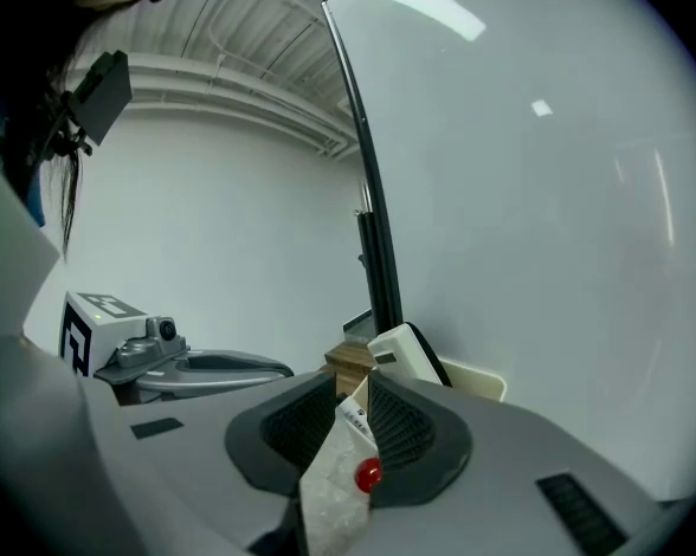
farther from camera: the surface at (275, 221) or the surface at (490, 264)? Answer in JSON.
Answer:
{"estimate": "surface at (275, 221)"}
Out of the surface at (369, 141) and the surface at (320, 246), which one is the farther away? Answer in JSON.
Answer:
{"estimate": "surface at (320, 246)"}
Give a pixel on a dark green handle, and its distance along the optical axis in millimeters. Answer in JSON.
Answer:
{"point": null, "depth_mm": null}
What's the depth of the wooden block in this frame? Answer in millimeters. Answer in JSON.
Answer:
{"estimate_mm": 1580}
Do you see a black post anywhere? Answer in JSON.
Answer:
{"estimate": true}
